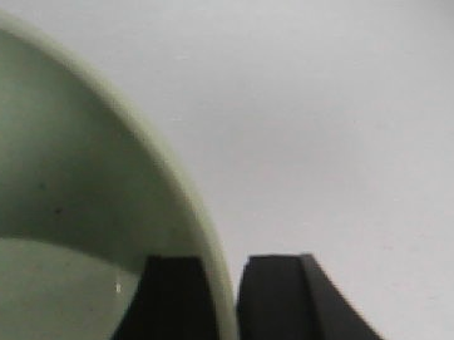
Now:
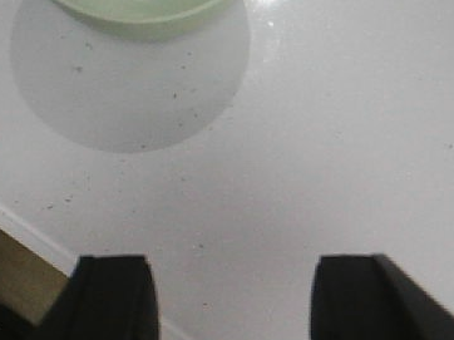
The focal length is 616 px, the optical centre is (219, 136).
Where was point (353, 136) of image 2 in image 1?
out of view
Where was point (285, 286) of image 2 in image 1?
out of view
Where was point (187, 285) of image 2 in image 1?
out of view
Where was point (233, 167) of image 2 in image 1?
out of view
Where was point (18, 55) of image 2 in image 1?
out of view
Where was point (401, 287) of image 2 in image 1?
on the gripper
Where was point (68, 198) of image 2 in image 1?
out of view
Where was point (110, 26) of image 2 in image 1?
out of view
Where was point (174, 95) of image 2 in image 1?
out of view
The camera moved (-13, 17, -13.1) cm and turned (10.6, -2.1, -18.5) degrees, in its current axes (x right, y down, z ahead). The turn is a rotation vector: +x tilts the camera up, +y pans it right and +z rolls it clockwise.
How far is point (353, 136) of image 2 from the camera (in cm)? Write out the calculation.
Match in image 1: out of view, so can't triangulate
Depth by eye: about 34.1 cm
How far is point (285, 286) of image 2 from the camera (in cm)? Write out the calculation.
Match in image 1: out of view, so can't triangulate
Depth by eye: about 31.5 cm
